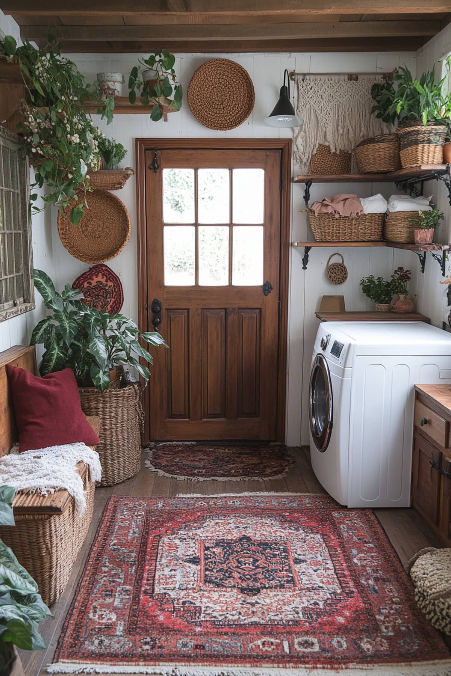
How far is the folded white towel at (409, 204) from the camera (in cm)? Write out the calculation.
Edges: (387, 203), (430, 203)
Physical size ≈ 24.5 cm
Size in the image = 430 - 387 = 43 px
Focal length ≈ 610 px
Distance from the camera = focal length · physical size / size in the image = 610 · 24.5 / 43 = 347.6 cm
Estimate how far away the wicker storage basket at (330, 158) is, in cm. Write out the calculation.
Edges: (310, 160), (351, 159)
Physical size ≈ 25.8 cm
Size in the image = √((351 - 310)² + (160 - 159)²) = 41 px
Distance from the camera = focal length · physical size / size in the image = 610 · 25.8 / 41 = 383.9 cm
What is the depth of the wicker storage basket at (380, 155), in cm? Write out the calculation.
Edges: (353, 152), (399, 152)
Physical size ≈ 26.6 cm
Size in the image = 399 - 353 = 46 px
Distance from the camera = focal length · physical size / size in the image = 610 · 26.6 / 46 = 352.7 cm
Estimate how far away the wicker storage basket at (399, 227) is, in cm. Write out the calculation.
Edges: (384, 226), (419, 226)
Physical size ≈ 20.0 cm
Size in the image = 419 - 384 = 35 px
Distance from the camera = focal length · physical size / size in the image = 610 · 20.0 / 35 = 348.6 cm
